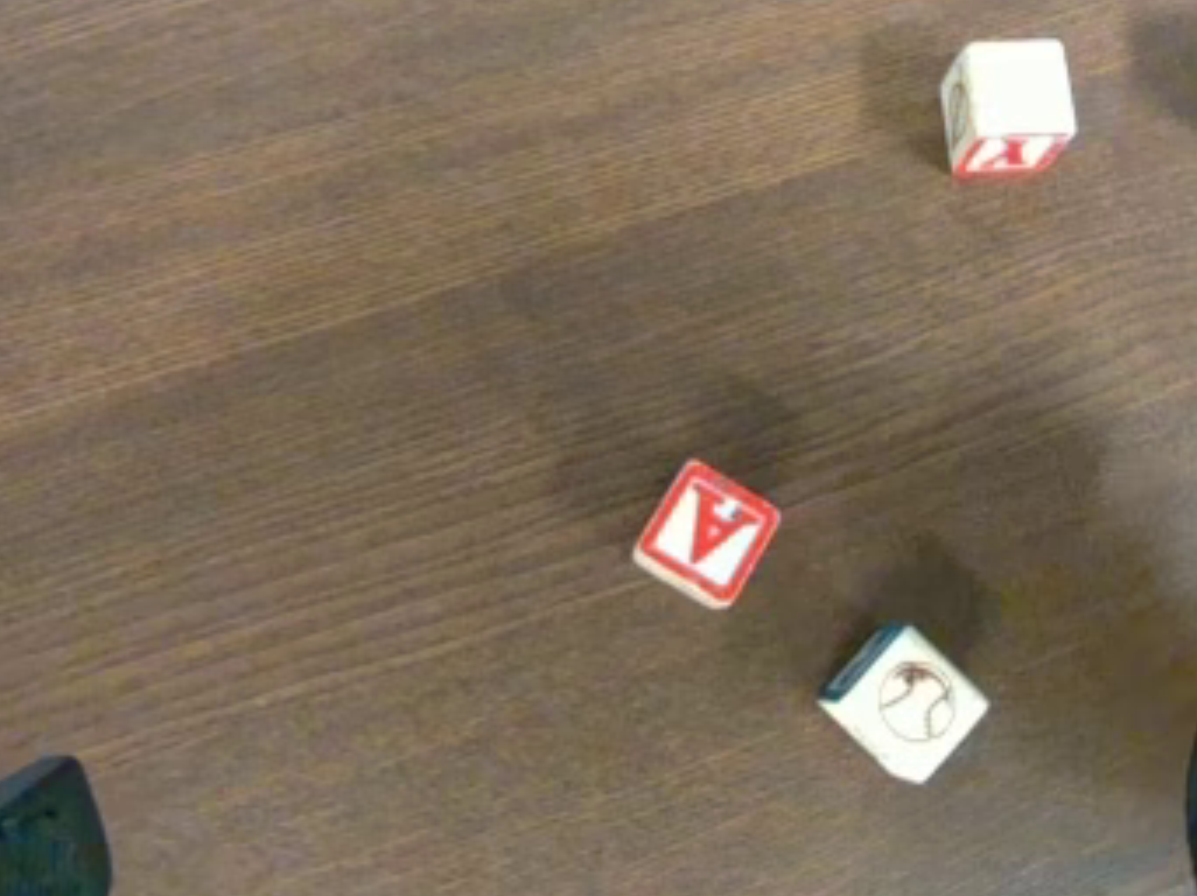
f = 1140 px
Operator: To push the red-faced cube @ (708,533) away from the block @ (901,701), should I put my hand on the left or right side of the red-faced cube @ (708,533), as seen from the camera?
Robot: right
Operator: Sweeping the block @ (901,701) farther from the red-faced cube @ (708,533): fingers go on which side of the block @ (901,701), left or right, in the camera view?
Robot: left
